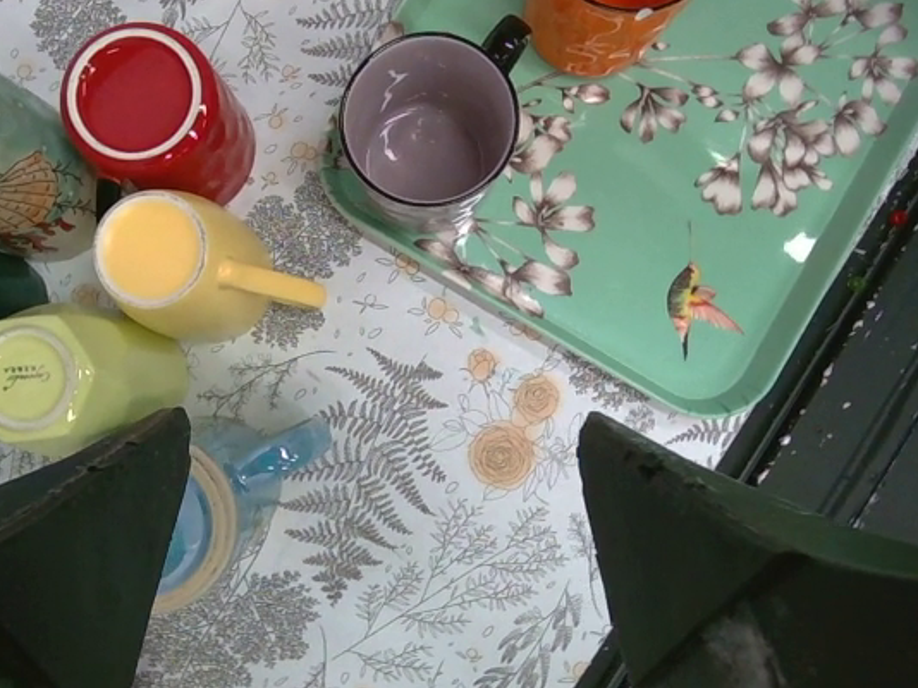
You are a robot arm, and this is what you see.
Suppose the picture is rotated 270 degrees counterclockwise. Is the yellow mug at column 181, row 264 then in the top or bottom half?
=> top
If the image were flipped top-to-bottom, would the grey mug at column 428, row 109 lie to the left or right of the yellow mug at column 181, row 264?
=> right
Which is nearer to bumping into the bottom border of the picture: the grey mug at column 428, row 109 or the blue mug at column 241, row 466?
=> the blue mug
